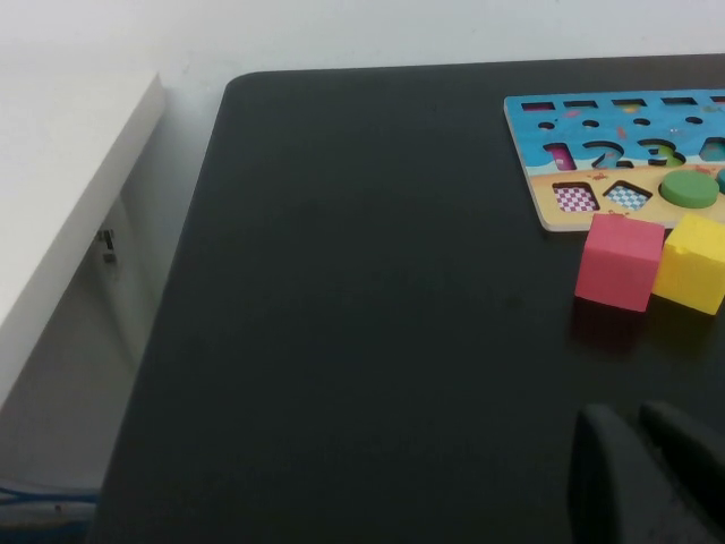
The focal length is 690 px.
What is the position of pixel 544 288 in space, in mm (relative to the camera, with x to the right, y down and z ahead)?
(107, 6, 411)

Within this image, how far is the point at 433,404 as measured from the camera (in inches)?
13.58

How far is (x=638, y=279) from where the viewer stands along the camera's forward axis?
1.261 ft

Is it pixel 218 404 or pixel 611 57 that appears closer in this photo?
pixel 218 404

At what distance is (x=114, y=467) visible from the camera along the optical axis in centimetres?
31.9

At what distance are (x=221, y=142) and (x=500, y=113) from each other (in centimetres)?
23.4

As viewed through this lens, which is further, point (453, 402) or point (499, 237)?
point (499, 237)

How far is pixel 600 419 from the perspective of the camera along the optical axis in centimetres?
10.5

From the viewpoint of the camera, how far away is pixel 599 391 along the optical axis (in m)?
0.350

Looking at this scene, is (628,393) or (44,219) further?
(44,219)

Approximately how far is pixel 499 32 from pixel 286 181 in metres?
0.284

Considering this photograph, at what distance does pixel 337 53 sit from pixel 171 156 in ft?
0.657

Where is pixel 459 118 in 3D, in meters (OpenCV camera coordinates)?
(0.079, -0.135, 0.582)

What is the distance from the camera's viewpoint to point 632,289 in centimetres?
38.9

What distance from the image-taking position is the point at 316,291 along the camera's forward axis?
1.352ft

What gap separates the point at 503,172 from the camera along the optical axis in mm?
514

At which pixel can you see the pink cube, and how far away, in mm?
(617, 261), 383 mm

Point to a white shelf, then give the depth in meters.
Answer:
(58, 193), 0.478 meters
